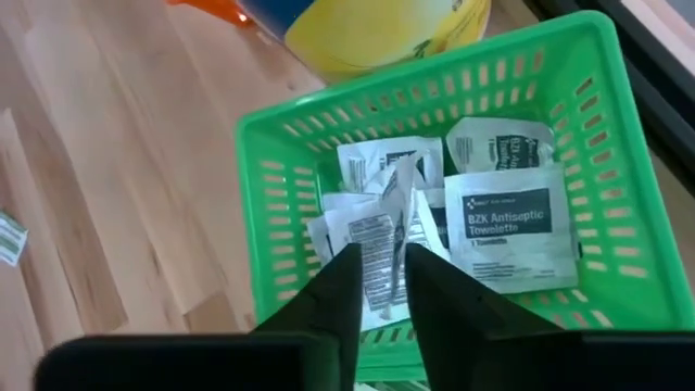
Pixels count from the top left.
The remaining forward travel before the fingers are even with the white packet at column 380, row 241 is 41 millimetres.
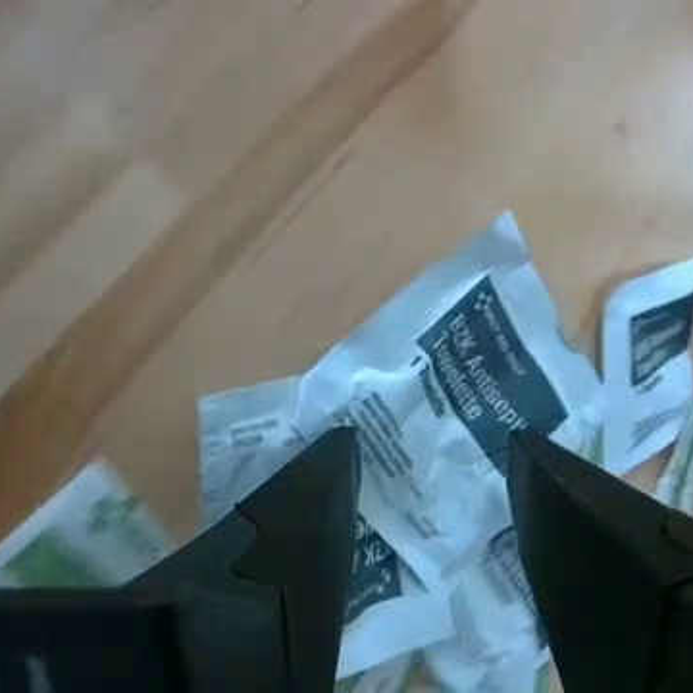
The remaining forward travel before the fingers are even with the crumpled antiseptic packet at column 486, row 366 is 25 millimetres.
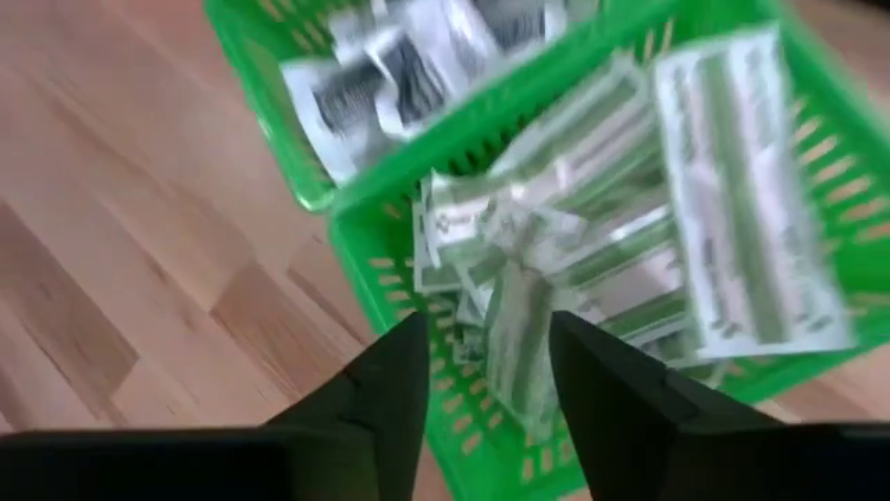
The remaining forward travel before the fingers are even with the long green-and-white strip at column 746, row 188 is 26 millimetres.
